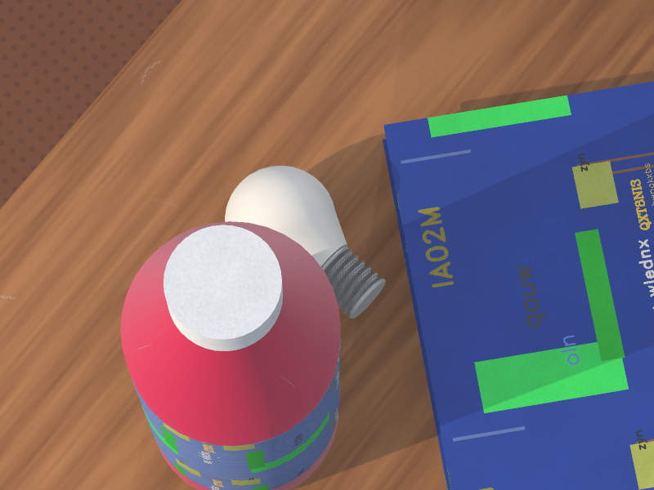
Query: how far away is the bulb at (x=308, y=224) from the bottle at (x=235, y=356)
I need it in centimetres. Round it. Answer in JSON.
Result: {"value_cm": 13}
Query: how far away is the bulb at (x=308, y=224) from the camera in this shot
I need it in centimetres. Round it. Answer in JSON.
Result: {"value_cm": 72}
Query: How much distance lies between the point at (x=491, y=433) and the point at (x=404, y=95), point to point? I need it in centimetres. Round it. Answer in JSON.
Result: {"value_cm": 12}
